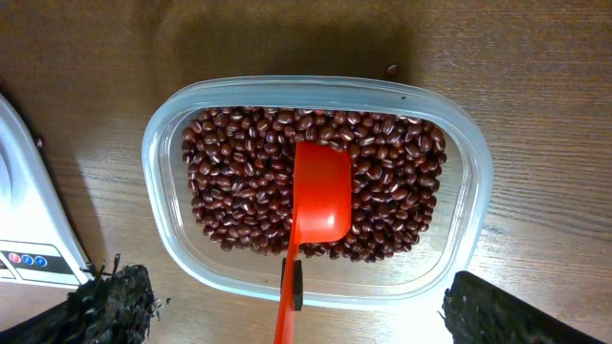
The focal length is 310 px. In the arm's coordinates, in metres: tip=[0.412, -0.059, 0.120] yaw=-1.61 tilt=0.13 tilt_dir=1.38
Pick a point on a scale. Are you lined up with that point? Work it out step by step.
Scale: at (43, 258)
Where the gripper would land: (320, 193)
Gap right in the picture: about -0.252 m
Gap up in the picture: about -0.112 m
Picture right, in the arm's axes = (cos(yaw), sin(yaw)) = (cos(-1.61), sin(-1.61)) = (-0.039, -0.999)
Picture up, in the arm's axes = (-sin(yaw), cos(yaw)) = (0.999, -0.039)
Move = gap right * picture right + gap up * picture up = -0.252 * (-0.039, -0.999) + (-0.112) * (0.999, -0.039) = (-0.102, 0.256) m
Target = tip + move = (0.412, -0.059) + (-0.102, 0.256) = (0.310, 0.197) m
Distance to move = sqrt((-0.102)^2 + 0.256^2) = 0.276 m
Lined up (within 0.02 m)? 0.276 >= 0.02, so no
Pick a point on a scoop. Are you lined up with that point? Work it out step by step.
Scoop: at (321, 171)
Where the gripper would land: (320, 193)
Gap right in the picture: about 0.000 m
Gap up in the picture: about 0.008 m
Picture right, in the arm's axes = (cos(yaw), sin(yaw)) = (cos(-1.61), sin(-1.61)) = (-0.039, -0.999)
Picture up, in the arm's axes = (-sin(yaw), cos(yaw)) = (0.999, -0.039)
Move = gap right * picture right + gap up * picture up = 0.000 * (-0.039, -0.999) + 0.008 * (0.999, -0.039) = (0.008, 0.000) m
Target = tip + move = (0.412, -0.059) + (0.008, 0.000) = (0.420, -0.059) m
Distance to move = sqrt(0.008^2 + 0.000^2) = 0.008 m
Lined up (within 0.02 m)? 0.008 < 0.02, so yes
